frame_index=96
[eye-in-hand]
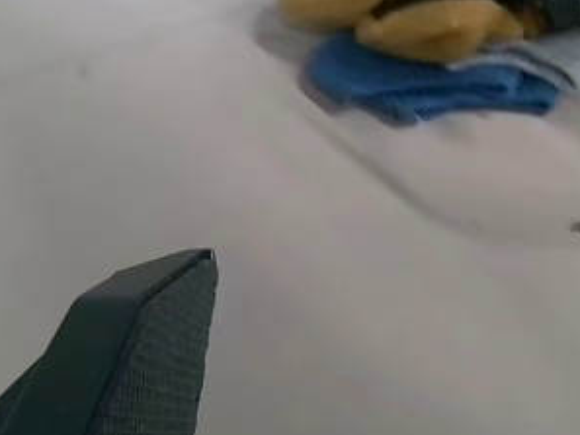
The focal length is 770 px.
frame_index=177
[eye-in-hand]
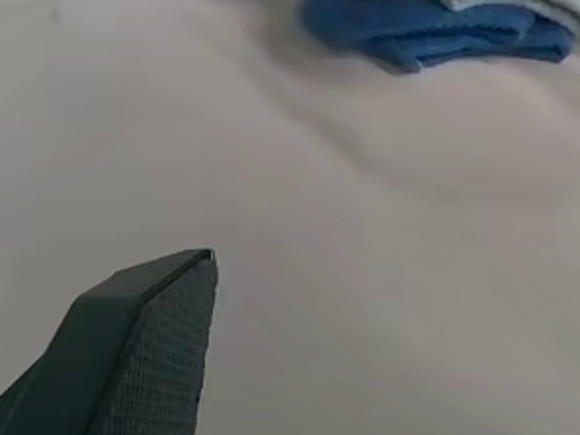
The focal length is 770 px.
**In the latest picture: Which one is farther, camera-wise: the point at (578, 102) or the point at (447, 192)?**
point at (578, 102)

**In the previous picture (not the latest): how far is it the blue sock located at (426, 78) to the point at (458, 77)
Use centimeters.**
1.3

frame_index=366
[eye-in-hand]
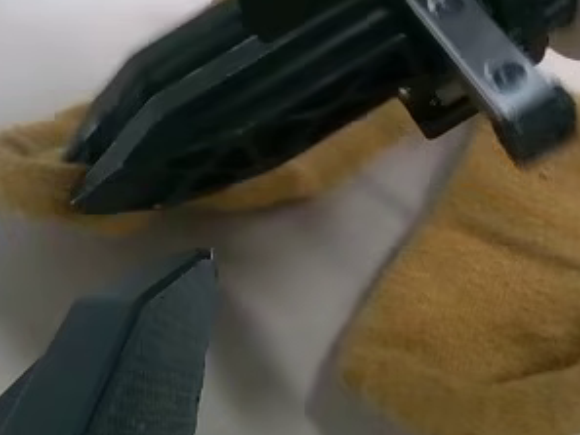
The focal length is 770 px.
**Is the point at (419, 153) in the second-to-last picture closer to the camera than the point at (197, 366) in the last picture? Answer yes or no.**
No

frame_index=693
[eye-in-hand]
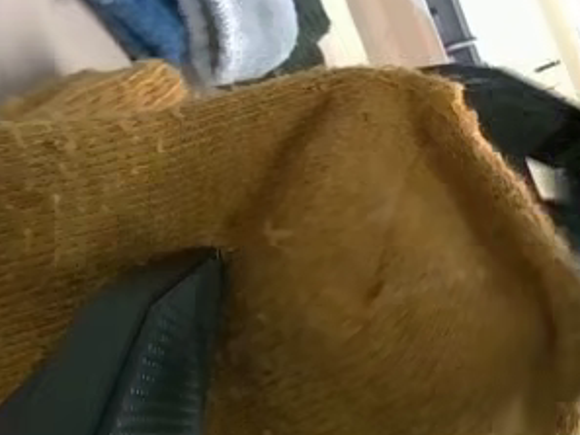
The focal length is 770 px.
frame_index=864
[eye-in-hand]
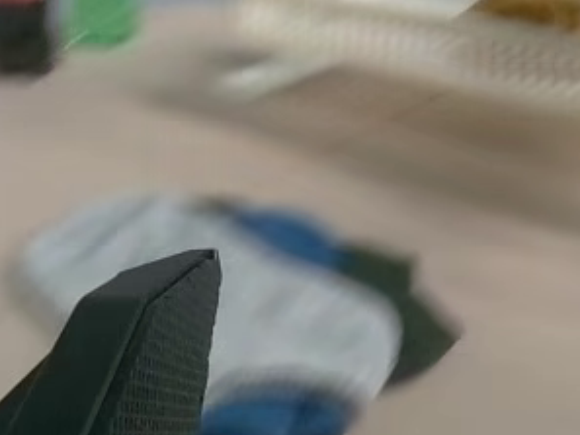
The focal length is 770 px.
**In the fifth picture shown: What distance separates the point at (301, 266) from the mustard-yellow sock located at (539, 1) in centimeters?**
22.1

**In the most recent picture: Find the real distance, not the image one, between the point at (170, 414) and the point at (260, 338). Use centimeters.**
19.1

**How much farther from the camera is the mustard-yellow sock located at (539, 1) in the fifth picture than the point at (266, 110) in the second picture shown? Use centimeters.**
16.1

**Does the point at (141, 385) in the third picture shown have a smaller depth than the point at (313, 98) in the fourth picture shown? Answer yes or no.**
Yes

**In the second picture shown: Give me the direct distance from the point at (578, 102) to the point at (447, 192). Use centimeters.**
7.9

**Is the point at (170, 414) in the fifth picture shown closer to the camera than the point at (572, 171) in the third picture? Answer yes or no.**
Yes

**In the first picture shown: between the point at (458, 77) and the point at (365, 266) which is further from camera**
point at (458, 77)

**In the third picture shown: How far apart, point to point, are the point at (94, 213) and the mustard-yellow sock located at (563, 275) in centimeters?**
11.5

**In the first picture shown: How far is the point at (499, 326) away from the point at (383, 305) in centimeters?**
3.6

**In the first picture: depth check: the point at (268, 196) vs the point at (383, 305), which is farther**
point at (268, 196)

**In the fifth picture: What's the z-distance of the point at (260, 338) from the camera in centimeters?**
27.3

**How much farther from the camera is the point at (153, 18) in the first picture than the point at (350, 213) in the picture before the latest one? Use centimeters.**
26.6

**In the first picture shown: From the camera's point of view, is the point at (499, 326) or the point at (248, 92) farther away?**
point at (248, 92)

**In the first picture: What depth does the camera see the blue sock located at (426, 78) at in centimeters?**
30.4

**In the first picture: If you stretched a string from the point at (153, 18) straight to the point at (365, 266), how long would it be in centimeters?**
18.9

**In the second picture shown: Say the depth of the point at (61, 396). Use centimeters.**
6.8

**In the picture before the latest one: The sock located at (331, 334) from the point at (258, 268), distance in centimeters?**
1.3

